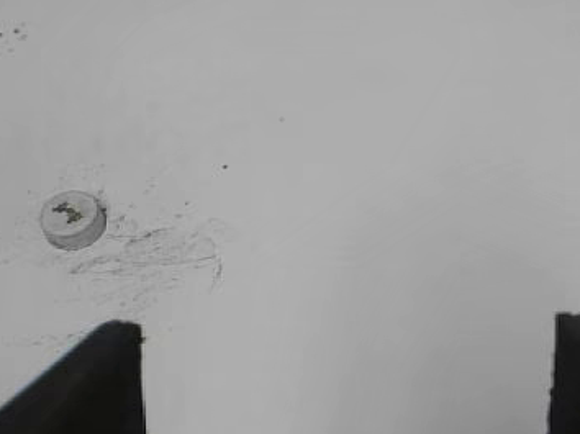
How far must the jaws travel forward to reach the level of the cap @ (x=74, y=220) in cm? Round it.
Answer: 27
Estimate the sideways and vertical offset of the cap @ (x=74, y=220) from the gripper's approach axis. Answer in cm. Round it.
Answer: 13 to the left and 10 down
